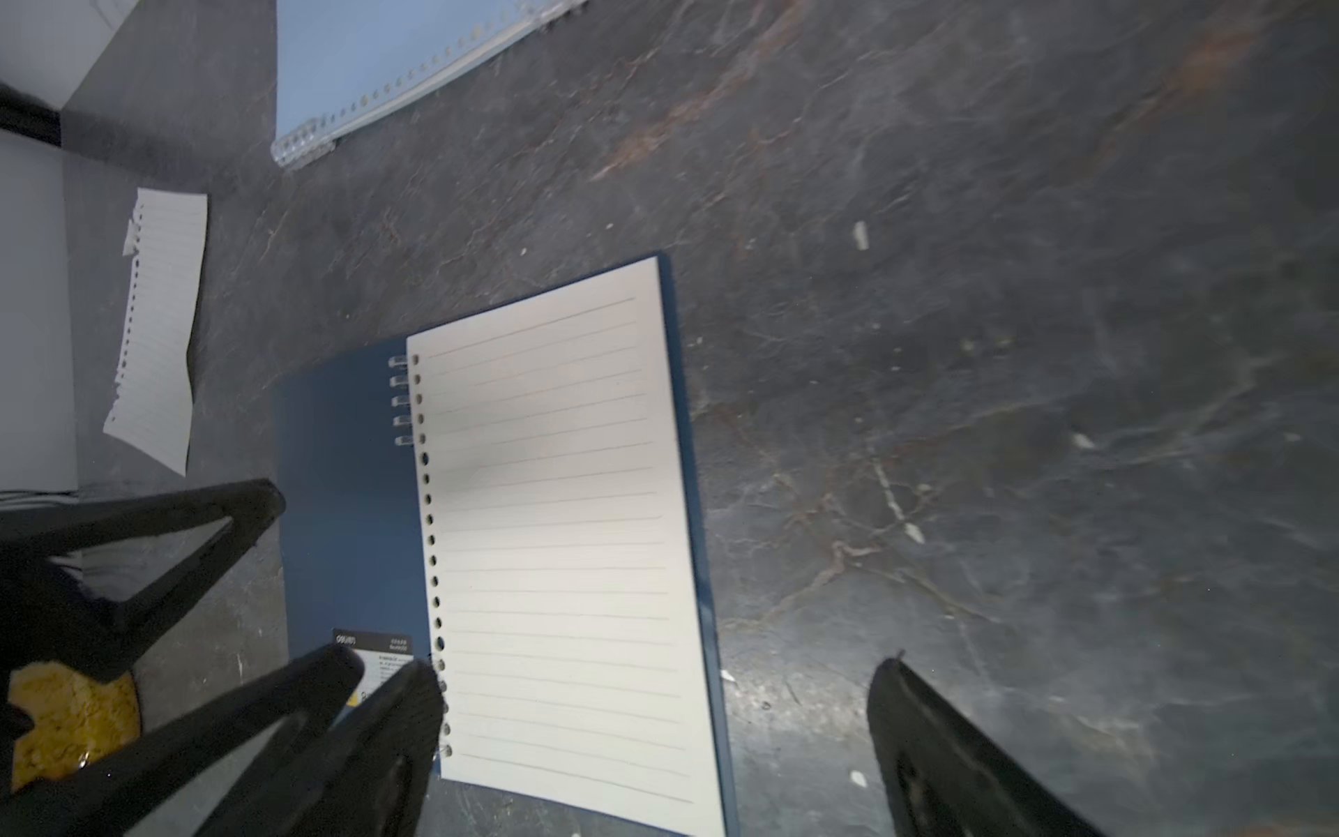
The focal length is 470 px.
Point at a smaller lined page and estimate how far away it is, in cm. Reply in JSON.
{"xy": [150, 408], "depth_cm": 40.2}
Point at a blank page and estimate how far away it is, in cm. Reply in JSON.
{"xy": [565, 629], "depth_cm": 20.4}
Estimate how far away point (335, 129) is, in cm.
27.3
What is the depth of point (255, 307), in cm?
32.6
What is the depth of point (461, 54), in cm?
22.8
